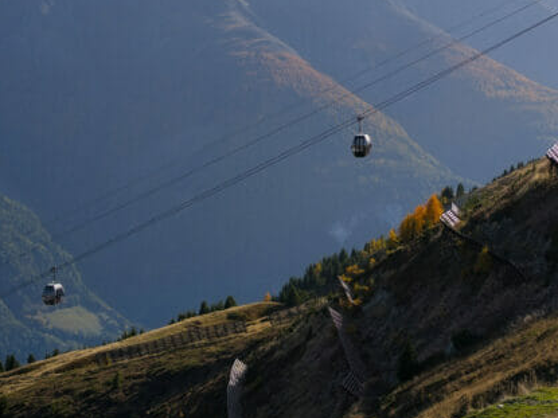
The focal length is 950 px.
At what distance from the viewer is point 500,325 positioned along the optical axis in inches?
1895

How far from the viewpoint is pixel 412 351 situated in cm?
4890

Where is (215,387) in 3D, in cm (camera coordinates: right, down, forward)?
(-421, 1227, 6616)

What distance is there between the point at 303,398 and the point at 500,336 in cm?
1344

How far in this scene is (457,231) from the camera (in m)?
62.6

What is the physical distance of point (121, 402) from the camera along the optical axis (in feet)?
246

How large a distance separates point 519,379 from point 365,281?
34.2 metres

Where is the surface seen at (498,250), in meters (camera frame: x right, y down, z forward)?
(13.33, 2.55, 56.59)

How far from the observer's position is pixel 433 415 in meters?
34.1

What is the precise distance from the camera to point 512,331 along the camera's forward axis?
148ft

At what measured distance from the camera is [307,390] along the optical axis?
55050 mm

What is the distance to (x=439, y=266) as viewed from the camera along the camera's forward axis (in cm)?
6072

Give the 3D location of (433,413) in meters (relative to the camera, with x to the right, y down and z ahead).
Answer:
(5.76, 7.60, 34.91)

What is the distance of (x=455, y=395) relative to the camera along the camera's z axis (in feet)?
124

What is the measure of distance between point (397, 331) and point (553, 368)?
2159 cm
